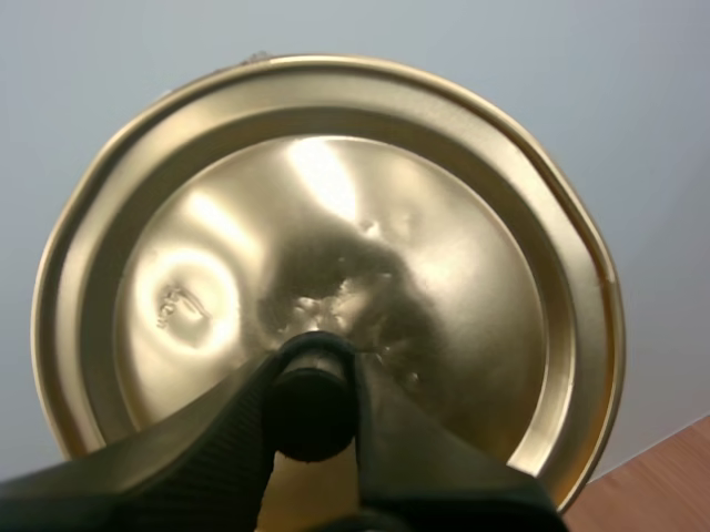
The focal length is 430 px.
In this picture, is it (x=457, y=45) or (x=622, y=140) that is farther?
(x=622, y=140)

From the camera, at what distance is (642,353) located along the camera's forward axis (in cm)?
49.8

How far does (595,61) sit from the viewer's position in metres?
0.351

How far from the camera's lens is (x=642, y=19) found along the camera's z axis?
1.135 ft

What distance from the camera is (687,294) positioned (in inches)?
18.74

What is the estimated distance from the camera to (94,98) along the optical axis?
292 millimetres

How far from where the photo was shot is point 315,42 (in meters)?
0.306

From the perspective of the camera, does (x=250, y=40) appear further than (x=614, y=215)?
No

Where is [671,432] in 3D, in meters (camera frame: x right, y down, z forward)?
(0.413, 0.225, 0.571)

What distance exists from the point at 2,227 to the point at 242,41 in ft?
0.721

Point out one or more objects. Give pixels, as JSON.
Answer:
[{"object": "gold lid", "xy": [444, 267]}]

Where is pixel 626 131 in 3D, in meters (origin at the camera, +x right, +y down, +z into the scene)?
(0.235, -0.119, 0.381)

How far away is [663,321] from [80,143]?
1.940ft

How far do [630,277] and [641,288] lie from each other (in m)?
0.024

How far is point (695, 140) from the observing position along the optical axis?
400 millimetres

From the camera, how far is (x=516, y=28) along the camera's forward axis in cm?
32.9

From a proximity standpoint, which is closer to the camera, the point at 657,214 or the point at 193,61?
the point at 193,61

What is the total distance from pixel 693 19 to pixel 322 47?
1.018 feet
